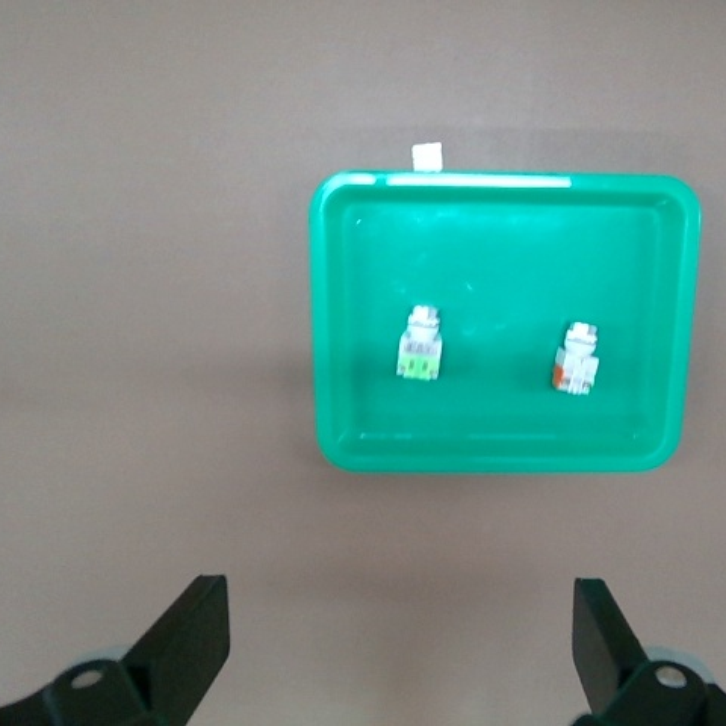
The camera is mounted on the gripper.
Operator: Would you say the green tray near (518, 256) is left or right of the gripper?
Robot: right
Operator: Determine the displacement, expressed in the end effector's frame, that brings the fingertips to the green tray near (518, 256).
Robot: right by 8.0 centimeters; up by 13.2 centimeters; forward by 37.7 centimeters
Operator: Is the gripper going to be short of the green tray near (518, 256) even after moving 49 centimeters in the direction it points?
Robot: no
